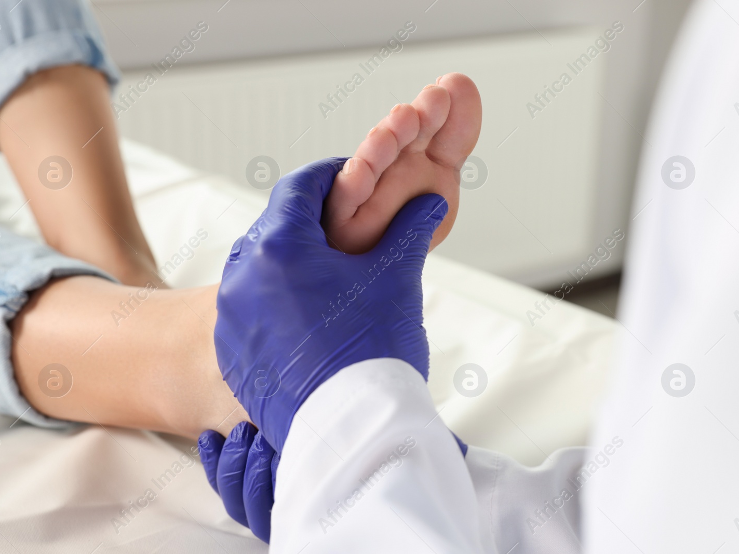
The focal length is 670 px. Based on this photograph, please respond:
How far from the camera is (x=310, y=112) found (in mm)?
1556

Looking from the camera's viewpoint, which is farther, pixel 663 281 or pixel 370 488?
pixel 370 488

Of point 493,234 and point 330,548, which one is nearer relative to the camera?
point 330,548

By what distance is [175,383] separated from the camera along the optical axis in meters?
0.55

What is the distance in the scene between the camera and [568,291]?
7.56 ft

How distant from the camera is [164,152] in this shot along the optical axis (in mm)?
1478

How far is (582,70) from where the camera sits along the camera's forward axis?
74.8 inches

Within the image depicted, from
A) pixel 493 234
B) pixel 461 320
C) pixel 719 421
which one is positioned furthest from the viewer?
pixel 493 234

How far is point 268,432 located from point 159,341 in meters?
0.18

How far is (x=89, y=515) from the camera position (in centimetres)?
48

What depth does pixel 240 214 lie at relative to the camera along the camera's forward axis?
2.96 feet

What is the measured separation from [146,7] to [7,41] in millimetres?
671

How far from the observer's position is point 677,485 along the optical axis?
215 mm

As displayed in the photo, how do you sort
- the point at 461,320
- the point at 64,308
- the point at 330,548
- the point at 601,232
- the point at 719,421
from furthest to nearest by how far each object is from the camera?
the point at 601,232, the point at 461,320, the point at 64,308, the point at 330,548, the point at 719,421

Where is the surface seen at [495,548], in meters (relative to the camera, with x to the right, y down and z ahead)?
(0.07, 0.16, 0.40)

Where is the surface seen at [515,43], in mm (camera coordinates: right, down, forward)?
(384, -613, 1758)

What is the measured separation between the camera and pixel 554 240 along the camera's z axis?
206cm

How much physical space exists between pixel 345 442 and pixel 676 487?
0.19 metres

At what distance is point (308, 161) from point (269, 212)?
1.19 m

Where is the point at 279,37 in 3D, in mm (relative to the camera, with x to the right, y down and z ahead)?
(-211, -564, 1572)

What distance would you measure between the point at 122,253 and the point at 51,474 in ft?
1.02

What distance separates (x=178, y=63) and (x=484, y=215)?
2.95 feet

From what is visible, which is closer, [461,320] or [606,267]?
[461,320]
